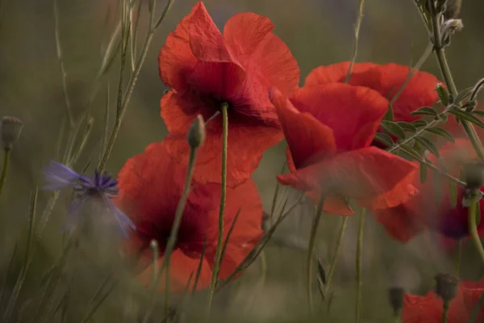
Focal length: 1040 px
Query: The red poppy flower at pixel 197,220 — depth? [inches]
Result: 22.3
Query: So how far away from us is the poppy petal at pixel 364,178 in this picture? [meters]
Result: 0.475
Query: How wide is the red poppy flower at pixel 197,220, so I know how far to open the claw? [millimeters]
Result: 81
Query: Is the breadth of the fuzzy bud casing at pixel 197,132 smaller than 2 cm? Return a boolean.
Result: true
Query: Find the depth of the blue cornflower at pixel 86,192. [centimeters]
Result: 47.0
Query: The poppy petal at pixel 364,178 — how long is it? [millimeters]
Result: 53
